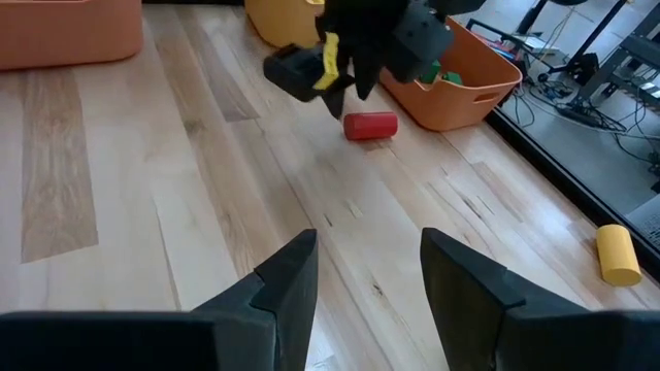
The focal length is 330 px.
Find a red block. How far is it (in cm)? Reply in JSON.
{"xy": [365, 125], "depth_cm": 38.2}
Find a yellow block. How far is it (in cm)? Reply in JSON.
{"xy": [620, 267], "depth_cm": 32.6}
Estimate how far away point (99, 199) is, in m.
0.276
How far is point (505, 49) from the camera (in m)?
2.031
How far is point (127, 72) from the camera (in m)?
0.388
